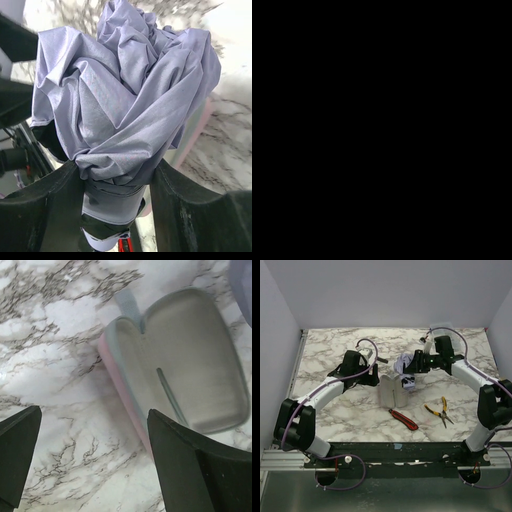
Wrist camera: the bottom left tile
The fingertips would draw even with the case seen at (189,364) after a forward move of 114 mm.
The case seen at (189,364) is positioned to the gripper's right.
